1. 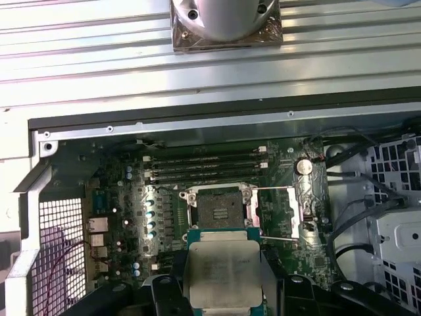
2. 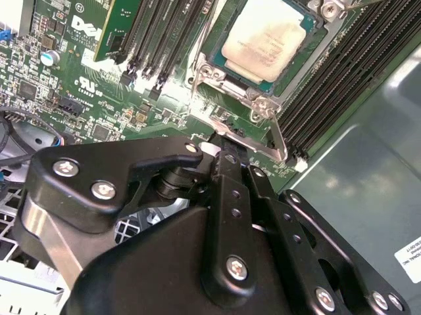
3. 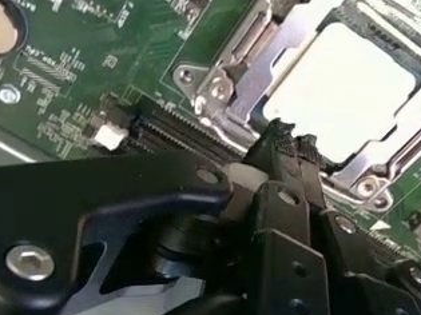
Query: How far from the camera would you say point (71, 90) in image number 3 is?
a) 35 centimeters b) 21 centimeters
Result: b
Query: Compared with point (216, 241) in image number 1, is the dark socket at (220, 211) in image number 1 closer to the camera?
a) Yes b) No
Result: b
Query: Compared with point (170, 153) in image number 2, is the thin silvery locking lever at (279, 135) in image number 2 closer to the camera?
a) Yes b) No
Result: b
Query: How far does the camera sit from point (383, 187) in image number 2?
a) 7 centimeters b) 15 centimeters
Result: b
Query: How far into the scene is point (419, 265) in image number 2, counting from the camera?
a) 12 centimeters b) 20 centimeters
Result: a
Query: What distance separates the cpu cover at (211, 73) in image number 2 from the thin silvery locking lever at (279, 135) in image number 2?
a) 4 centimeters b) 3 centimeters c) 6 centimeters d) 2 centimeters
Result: c
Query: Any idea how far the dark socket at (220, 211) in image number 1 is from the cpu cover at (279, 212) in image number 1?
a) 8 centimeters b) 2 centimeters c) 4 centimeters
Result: a
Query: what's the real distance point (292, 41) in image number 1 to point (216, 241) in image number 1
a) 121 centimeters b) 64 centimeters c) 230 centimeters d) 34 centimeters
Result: d
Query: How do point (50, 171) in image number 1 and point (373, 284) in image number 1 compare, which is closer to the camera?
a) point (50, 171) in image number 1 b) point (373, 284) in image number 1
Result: a
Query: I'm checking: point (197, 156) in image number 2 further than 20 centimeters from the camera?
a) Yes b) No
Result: b
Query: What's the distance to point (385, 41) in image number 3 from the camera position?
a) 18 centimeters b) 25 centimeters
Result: a
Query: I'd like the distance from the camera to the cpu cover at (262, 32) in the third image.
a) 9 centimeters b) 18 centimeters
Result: b
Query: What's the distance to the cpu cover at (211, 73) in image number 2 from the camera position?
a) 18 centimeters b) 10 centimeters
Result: a
